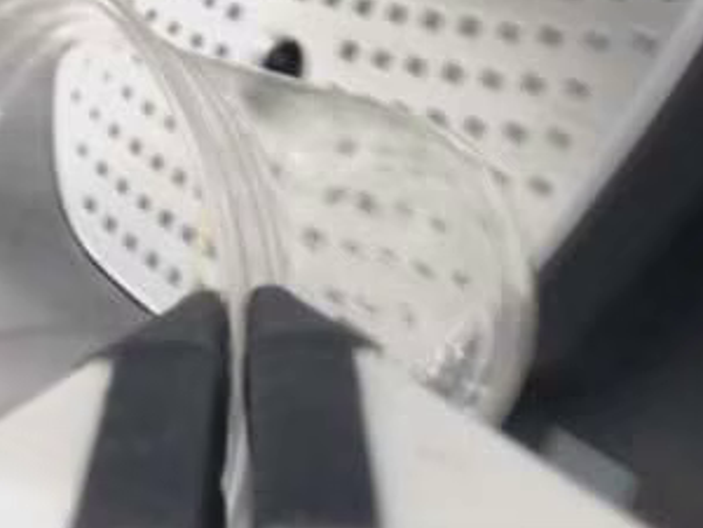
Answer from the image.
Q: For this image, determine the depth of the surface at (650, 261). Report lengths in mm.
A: 272
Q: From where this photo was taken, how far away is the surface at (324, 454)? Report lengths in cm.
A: 8.3
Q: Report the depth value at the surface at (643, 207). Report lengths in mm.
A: 260
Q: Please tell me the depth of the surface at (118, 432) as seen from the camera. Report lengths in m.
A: 0.086
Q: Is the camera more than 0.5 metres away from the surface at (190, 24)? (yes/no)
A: No
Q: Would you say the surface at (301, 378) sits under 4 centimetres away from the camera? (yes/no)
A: No
